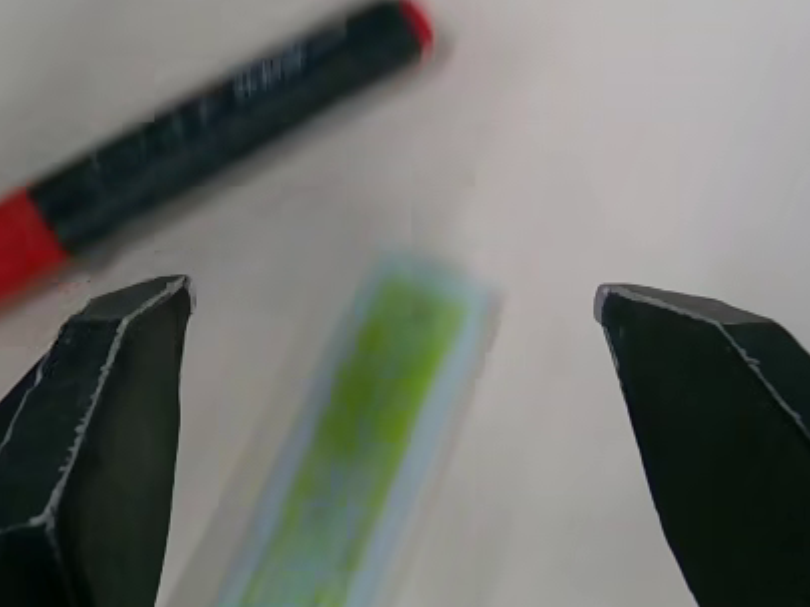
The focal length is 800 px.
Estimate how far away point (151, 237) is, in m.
0.172
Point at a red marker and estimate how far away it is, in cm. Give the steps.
Pixel: (47, 223)
Edges: (138, 127), (177, 195)
Apparent size = √((177 − 138)² + (195 − 127)²) = 78 px
Physical size ≈ 1.7 cm
Distance = focal length × physical size / apparent size = 800 × 1.7 / 78 = 17.4 cm
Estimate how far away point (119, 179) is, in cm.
16.7
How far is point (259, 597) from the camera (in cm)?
14.5
